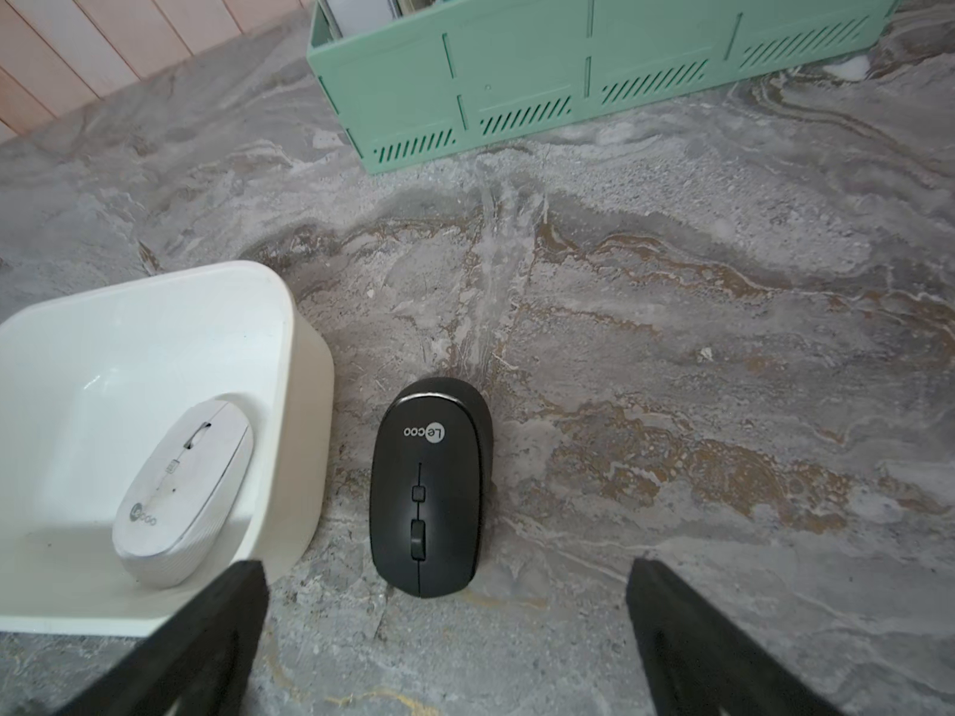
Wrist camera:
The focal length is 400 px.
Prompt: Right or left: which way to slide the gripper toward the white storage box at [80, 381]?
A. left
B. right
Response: A. left

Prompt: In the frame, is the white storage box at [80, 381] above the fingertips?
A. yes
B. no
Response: A. yes

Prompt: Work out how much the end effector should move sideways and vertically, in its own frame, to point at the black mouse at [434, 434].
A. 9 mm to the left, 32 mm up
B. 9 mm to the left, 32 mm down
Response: B. 9 mm to the left, 32 mm down

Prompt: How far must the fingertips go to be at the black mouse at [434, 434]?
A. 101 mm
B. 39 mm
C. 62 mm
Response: A. 101 mm

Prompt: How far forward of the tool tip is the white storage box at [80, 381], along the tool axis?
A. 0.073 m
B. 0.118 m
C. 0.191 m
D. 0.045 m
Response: C. 0.191 m

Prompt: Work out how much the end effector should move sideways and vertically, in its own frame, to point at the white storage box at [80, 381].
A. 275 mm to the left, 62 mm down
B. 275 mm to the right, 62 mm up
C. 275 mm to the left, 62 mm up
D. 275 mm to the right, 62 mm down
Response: A. 275 mm to the left, 62 mm down

